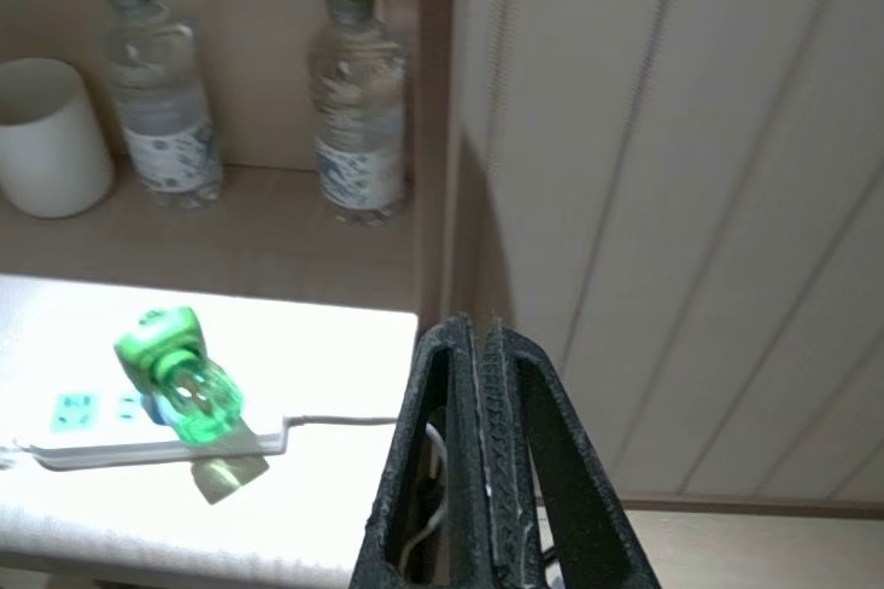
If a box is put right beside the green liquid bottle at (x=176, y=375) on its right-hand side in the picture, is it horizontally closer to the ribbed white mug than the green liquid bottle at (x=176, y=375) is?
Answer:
No
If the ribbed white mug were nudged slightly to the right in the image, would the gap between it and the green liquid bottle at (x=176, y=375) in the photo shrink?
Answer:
Yes
